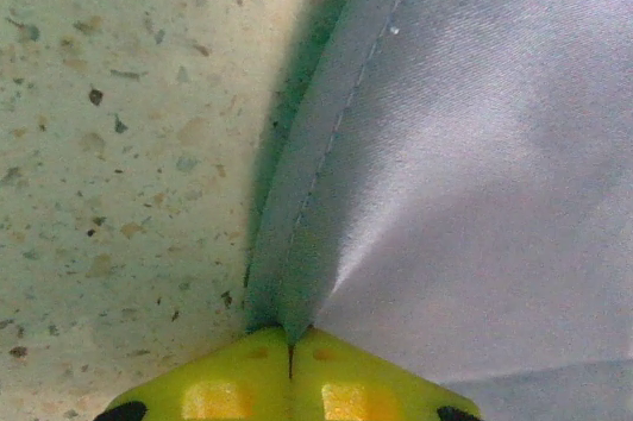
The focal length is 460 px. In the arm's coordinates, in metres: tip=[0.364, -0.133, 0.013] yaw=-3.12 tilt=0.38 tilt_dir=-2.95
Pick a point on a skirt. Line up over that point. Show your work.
Skirt: at (474, 138)
Spot straight below the gripper: (286, 350)
Error right in the image ≈ 0.035 m
Error up in the image ≈ 0.042 m
Image right, in the arm's axes = (cos(yaw), sin(yaw)) = (cos(-3.12), sin(-3.12)) = (-1.000, -0.022)
Image up, in the arm's axes = (-sin(yaw), cos(yaw)) = (0.022, -1.000)
Move = error right · image right + error up · image up = 0.035 · (-1.000, -0.022) + 0.042 · (0.022, -1.000) = (-0.034, -0.043) m
New position = tip + move = (0.364, -0.133) + (-0.034, -0.043) = (0.330, -0.176) m
Length of the move = √((-0.034)² + (-0.043)²) = 0.055 m
Already lined up (within 0.02 m)? 0.055 ≥ 0.02, so no
